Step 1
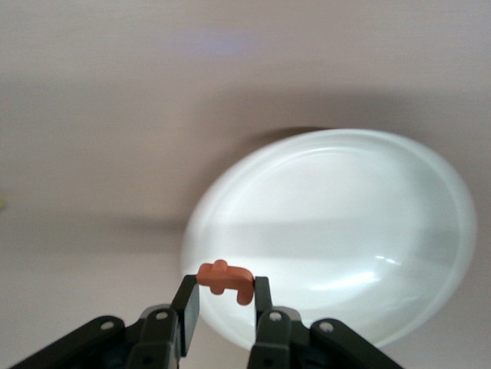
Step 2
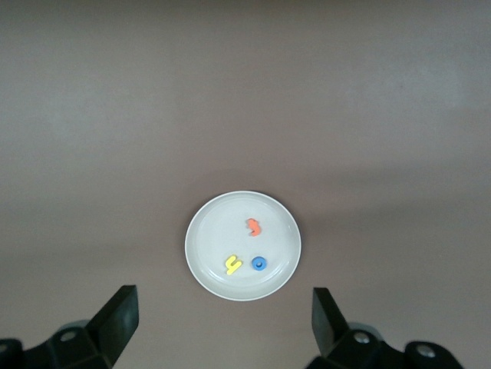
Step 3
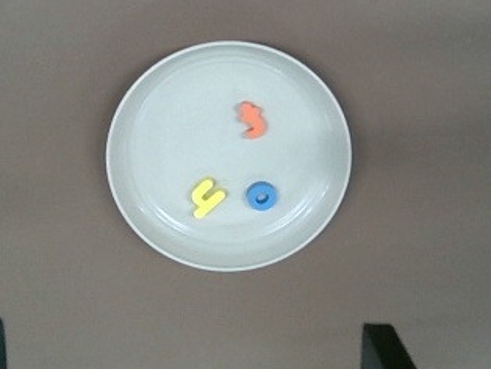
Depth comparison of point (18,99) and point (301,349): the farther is point (301,349).
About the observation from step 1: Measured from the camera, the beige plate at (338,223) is 0.222 meters away.
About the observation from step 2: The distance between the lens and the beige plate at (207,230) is 0.519 meters.
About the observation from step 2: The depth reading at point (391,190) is 0.521 meters.
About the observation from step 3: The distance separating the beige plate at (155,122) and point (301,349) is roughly 0.261 meters.
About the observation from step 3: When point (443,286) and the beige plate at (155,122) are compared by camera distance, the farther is point (443,286).
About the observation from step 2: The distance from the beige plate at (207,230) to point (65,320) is 0.323 meters.
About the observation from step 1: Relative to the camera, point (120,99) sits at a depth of 0.186 meters.
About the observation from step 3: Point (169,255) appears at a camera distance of 0.524 meters.
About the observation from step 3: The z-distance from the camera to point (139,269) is 0.554 meters.
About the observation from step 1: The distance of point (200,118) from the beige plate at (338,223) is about 0.125 meters.
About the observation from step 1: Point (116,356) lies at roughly 0.104 meters from the camera.
